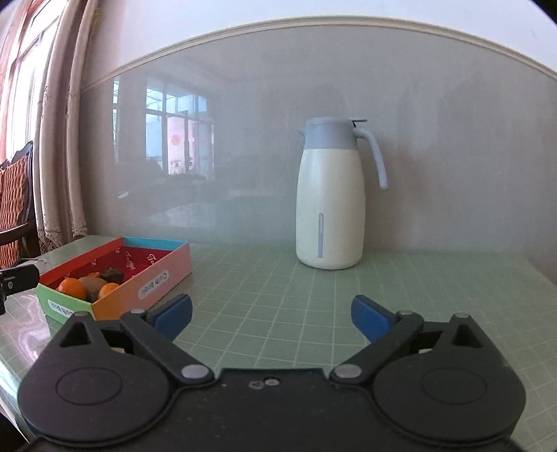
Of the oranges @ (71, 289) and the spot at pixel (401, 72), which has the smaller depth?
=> oranges @ (71, 289)
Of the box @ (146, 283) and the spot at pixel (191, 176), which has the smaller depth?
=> box @ (146, 283)
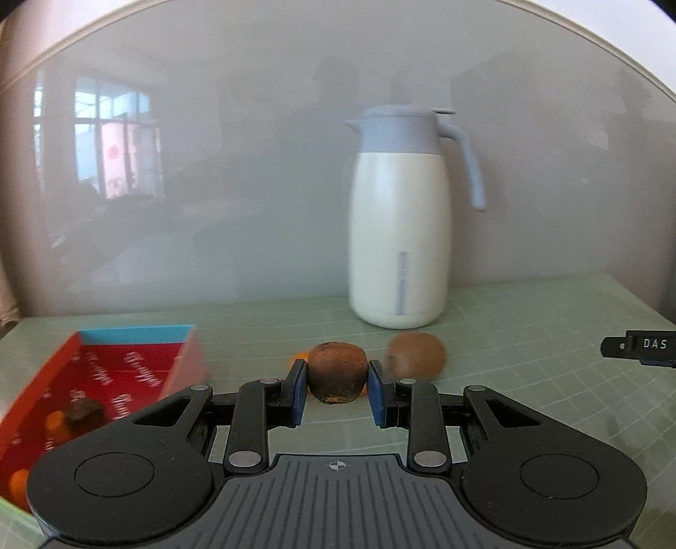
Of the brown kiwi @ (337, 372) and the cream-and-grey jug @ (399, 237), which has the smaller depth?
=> brown kiwi
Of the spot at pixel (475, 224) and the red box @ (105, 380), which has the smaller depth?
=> red box @ (105, 380)
